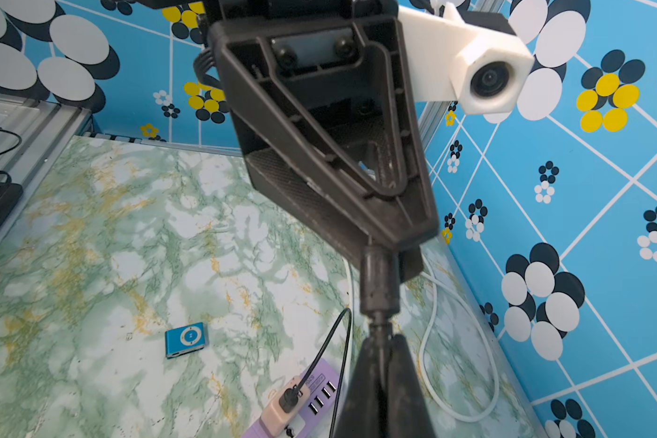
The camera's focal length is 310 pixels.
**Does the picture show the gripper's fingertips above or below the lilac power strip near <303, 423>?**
Above.

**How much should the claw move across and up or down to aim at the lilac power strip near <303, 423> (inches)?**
Left by 3.1 inches, down by 12.4 inches.

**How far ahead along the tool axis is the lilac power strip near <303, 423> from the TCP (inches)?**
5.7 inches.

